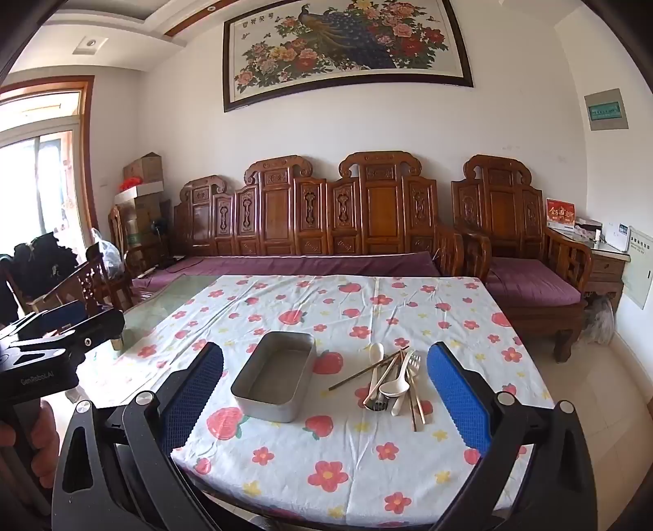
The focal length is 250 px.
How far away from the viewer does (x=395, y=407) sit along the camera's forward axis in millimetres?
387

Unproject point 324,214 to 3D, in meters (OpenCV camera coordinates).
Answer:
(-0.003, -0.395, 1.587)

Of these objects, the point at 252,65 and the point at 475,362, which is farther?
the point at 252,65

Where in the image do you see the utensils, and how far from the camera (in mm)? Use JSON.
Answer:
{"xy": [393, 390], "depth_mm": 426}

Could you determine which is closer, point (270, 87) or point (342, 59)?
point (342, 59)

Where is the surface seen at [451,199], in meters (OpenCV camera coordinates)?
(0.810, -0.486, 1.410)

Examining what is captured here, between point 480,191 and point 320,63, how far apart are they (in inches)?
53.47

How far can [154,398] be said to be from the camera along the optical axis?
64 millimetres

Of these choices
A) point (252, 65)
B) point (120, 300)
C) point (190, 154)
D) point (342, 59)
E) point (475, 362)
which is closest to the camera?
point (475, 362)

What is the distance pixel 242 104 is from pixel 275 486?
6.845 feet

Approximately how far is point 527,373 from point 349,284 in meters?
0.66

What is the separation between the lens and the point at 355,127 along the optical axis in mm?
1419

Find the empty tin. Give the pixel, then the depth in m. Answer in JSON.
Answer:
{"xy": [274, 375], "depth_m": 0.502}

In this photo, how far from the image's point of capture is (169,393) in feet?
0.23

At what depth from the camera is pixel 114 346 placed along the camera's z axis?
0.55 metres

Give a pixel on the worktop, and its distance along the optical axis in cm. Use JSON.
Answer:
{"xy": [347, 469], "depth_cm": 29.2}

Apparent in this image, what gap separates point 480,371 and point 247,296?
76.4 centimetres

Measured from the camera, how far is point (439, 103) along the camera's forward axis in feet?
3.97

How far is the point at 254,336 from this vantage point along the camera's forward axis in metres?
0.64

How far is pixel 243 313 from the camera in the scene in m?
0.76
